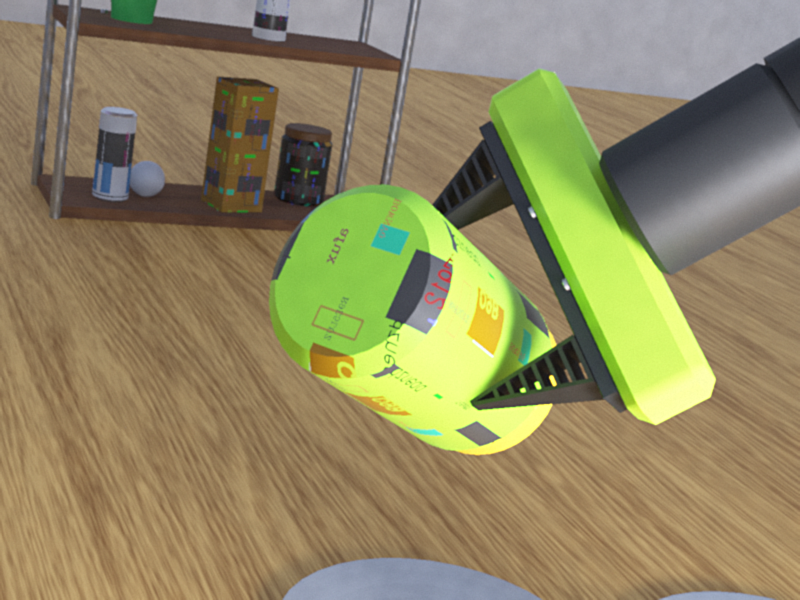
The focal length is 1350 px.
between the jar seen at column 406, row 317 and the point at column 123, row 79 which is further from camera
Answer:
the point at column 123, row 79
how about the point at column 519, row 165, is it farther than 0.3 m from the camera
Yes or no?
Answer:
yes
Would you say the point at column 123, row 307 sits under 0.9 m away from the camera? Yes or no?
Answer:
no
